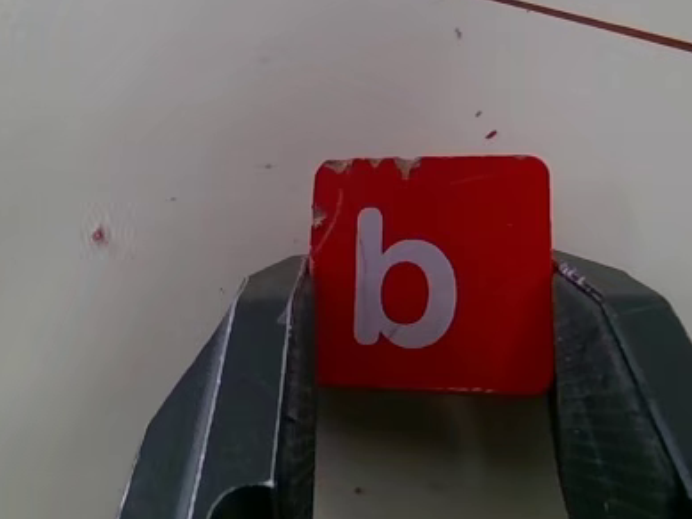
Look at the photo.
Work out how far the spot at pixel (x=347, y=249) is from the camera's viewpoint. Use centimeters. Close to 9.9 centimeters.
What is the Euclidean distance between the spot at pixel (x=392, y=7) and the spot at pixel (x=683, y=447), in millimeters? It comes to 97 millimeters.
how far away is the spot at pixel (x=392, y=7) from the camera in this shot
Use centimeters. I'd estimate 13.3 centimeters.
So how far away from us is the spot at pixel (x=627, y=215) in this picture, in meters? Somewhere near 0.108 meters.
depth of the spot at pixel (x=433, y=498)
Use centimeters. Roughly 9.2 centimeters from the viewpoint.
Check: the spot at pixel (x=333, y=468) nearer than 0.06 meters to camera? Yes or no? No
